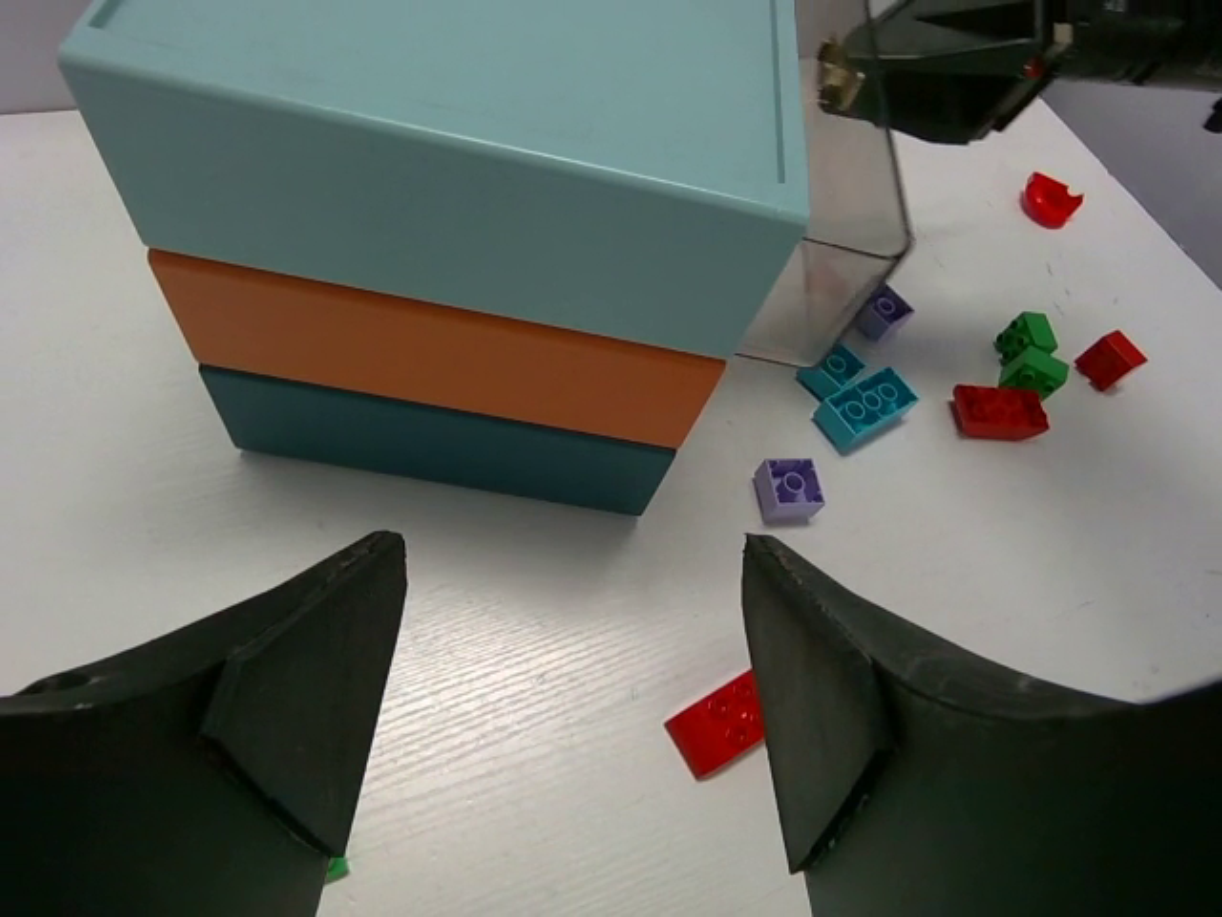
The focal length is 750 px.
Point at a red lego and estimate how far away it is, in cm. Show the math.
Pixel: (718, 726)
Endpoints: (707, 698), (741, 753)
Span in pixels = √((741 − 707)² + (753 − 698)²) = 65 px
Real span ≈ 3.1 cm
Depth = focal length × real span / span in pixels = 750 × 3.1 / 65 = 35.8 cm
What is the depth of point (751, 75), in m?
0.274
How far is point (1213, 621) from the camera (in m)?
0.482
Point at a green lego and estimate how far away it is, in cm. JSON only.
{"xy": [1028, 329], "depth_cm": 54.1}
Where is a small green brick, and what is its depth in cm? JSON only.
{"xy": [1033, 371], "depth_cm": 52.4}
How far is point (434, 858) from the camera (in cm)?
33.8
